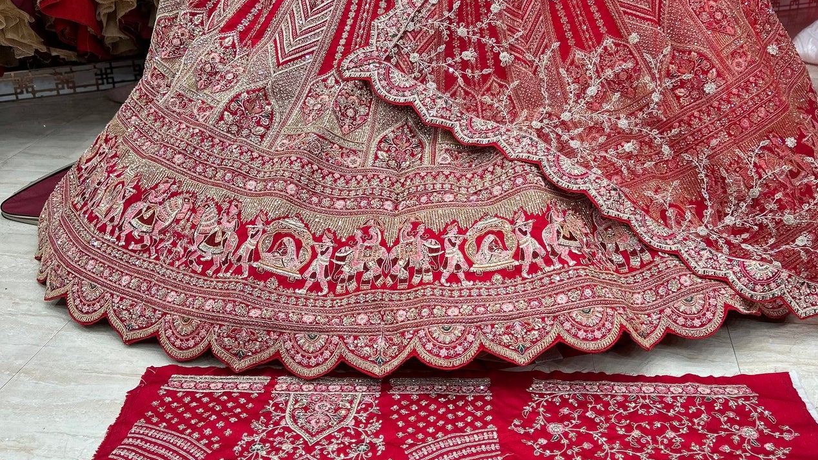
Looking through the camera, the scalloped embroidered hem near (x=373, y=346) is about 2.29 m away.
